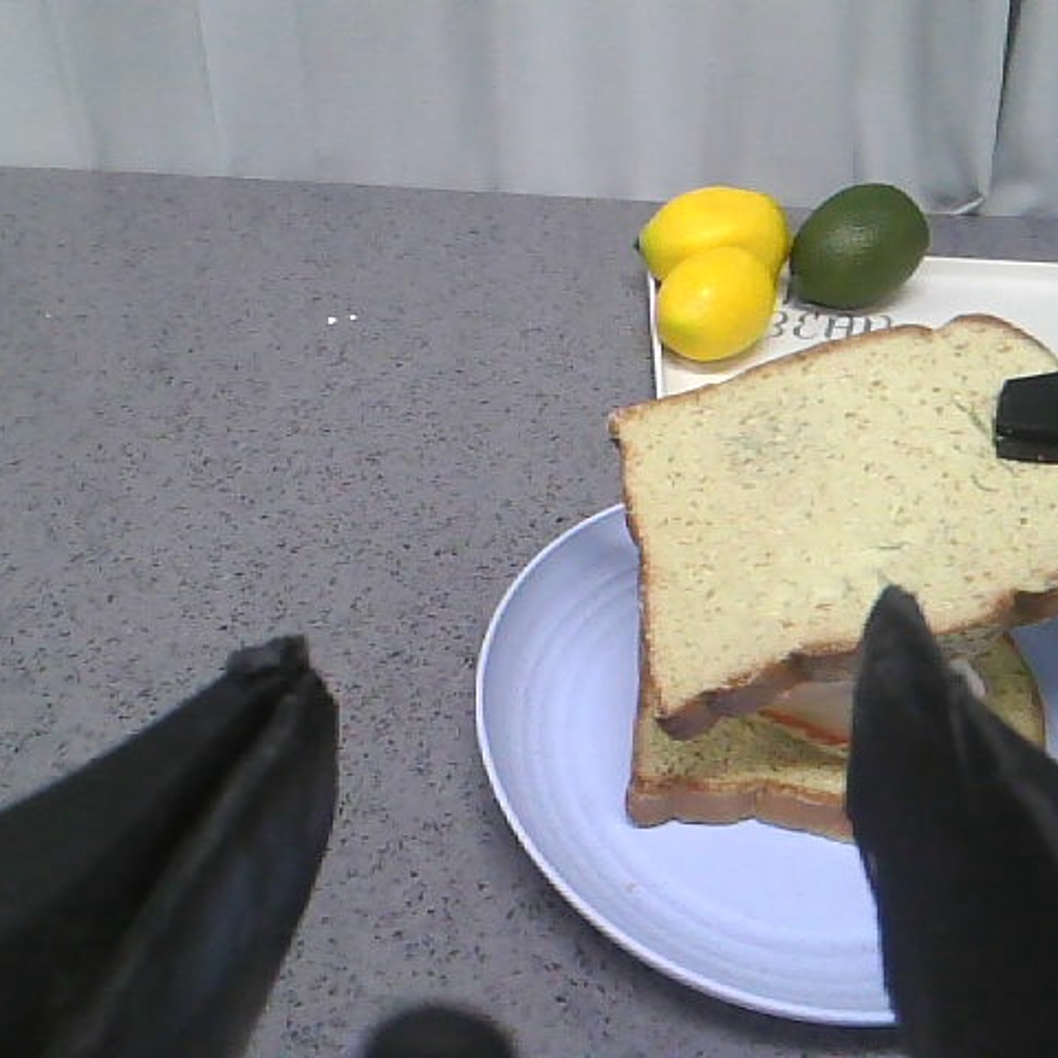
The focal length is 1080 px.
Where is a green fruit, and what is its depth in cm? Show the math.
Pixel: (862, 241)
Endpoints: (805, 299), (908, 196)
Size in the image = sqrt((908 - 805)**2 + (299 - 196)**2) = 146 px
Real size ~ 8.0 cm
Distance = focal length * real size / size in the image = 1080 * 8.0 / 146 = 59.2 cm
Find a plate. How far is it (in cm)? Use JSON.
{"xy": [754, 913], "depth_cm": 34.2}
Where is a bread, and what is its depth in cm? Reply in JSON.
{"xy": [818, 479], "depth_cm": 32.5}
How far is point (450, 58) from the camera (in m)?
0.69
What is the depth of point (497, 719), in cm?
36.4
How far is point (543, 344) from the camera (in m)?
0.60
